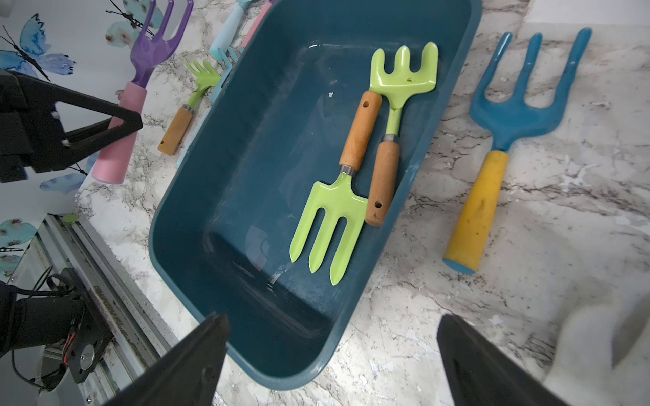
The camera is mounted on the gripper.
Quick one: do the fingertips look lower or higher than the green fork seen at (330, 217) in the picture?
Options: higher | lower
lower
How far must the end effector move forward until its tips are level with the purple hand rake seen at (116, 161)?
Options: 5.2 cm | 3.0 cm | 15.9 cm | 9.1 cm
15.9 cm
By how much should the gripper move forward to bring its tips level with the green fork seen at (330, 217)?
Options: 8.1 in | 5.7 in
5.7 in
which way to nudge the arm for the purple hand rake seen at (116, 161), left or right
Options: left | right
left
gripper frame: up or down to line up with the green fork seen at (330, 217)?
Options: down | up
down
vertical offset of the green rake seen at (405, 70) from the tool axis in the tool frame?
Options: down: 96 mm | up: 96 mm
up: 96 mm
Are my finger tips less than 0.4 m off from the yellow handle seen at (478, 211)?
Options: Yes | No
Yes
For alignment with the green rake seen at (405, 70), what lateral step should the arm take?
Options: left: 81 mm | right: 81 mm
right: 81 mm
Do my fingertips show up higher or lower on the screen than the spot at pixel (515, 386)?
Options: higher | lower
higher
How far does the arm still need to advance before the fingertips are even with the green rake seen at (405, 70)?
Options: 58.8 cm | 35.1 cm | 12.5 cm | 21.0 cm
21.0 cm
